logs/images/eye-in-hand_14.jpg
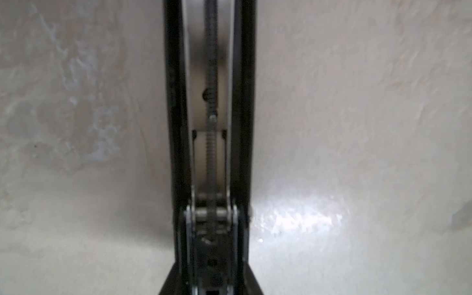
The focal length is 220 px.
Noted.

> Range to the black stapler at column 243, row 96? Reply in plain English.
About 8.5cm.
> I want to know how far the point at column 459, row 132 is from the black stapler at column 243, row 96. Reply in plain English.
Best guess: 8.8cm.
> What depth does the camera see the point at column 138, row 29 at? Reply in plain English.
Approximately 7.4cm.
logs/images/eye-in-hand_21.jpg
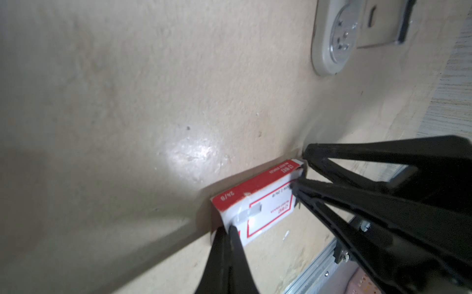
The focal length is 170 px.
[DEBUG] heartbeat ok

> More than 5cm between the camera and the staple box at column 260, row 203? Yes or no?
Yes
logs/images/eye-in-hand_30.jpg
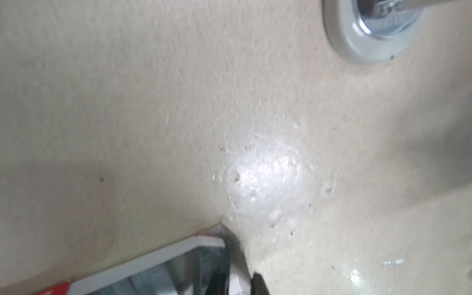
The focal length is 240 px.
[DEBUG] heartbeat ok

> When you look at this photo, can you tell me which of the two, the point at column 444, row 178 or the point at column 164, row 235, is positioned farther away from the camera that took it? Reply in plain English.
I'd go with the point at column 444, row 178.
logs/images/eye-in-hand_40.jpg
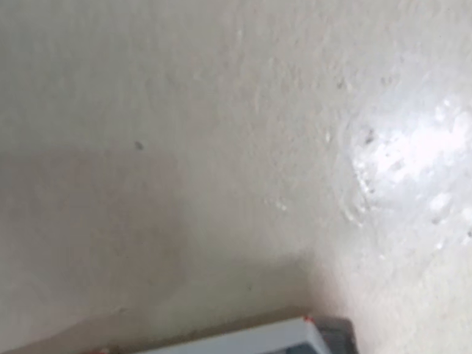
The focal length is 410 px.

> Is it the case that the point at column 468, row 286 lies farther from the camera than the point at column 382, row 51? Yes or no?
Yes
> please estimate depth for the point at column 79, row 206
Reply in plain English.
9.2cm.
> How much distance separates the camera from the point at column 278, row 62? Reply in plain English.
Maybe 7.8cm.
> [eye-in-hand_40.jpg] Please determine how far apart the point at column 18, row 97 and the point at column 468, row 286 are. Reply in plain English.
Roughly 10.7cm in a straight line.
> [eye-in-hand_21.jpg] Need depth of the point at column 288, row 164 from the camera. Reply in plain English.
11.9cm or so.
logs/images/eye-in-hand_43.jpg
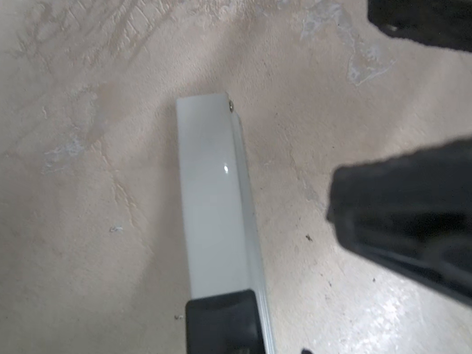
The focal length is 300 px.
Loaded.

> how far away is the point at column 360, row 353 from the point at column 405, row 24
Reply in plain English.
14.0cm or so.
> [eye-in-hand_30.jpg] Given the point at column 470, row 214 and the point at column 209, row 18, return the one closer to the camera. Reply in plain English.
The point at column 209, row 18 is closer.
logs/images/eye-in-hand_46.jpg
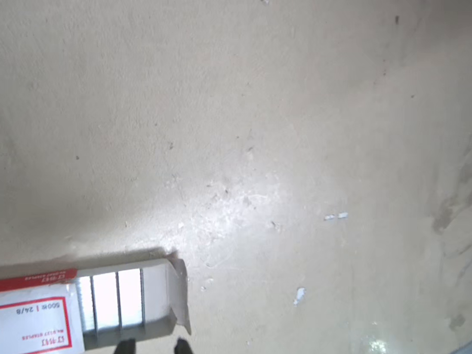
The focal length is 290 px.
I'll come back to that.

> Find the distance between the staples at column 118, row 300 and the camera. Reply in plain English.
Depth: 13.2cm.
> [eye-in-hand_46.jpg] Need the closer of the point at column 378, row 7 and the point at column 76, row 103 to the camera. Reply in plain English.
The point at column 76, row 103 is in front.
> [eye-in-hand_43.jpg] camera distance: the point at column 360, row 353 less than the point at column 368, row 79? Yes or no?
Yes
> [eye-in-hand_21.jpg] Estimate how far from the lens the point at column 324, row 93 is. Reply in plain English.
It's 12.5cm away.
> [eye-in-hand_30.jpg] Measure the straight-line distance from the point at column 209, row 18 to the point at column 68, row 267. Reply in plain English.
Approximately 9.2cm.
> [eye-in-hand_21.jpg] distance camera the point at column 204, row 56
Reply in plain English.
Looks like 6.7cm.
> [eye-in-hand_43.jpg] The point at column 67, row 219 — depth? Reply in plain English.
Depth: 16.4cm.
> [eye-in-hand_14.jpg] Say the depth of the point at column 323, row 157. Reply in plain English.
I'd estimate 9.6cm.
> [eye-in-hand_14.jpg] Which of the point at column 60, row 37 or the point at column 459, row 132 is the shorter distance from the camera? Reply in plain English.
The point at column 60, row 37.
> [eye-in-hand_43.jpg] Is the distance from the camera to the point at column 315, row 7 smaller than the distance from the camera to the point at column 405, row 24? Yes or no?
No
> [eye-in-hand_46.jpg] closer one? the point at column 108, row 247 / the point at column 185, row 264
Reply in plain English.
The point at column 108, row 247 is in front.
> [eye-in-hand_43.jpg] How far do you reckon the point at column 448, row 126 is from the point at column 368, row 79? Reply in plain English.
Around 5.3cm, point to point.
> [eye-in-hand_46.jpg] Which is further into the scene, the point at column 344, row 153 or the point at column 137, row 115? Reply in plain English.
The point at column 344, row 153 sits farther back.
